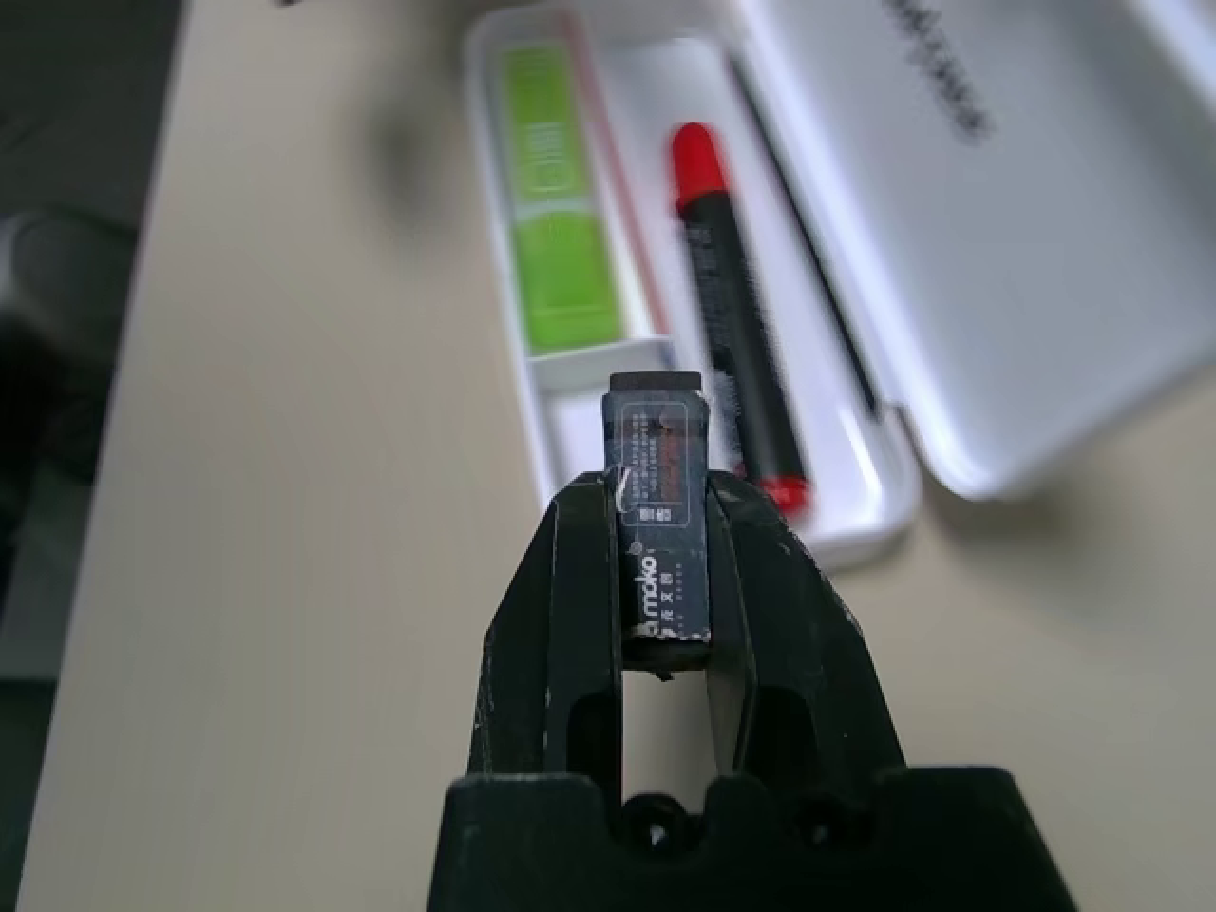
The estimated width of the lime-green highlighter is 2.2 cm.
